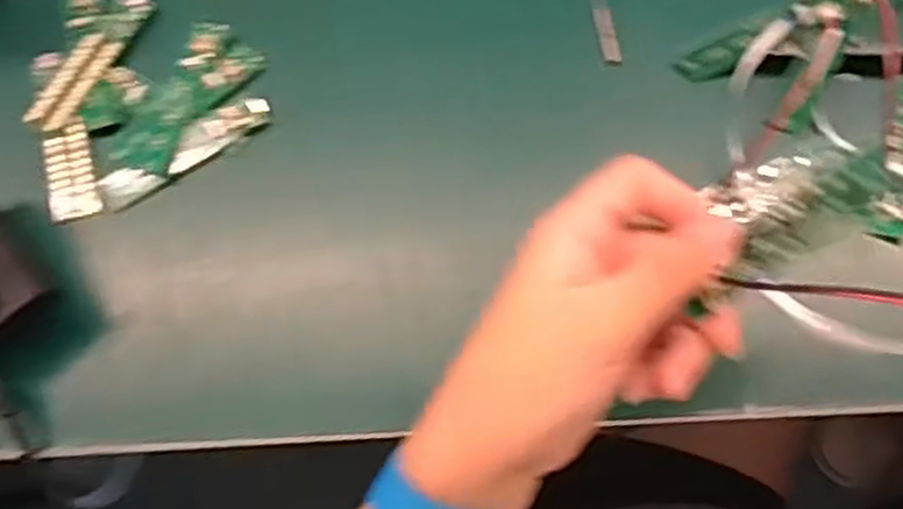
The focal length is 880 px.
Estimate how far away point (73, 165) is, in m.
0.433
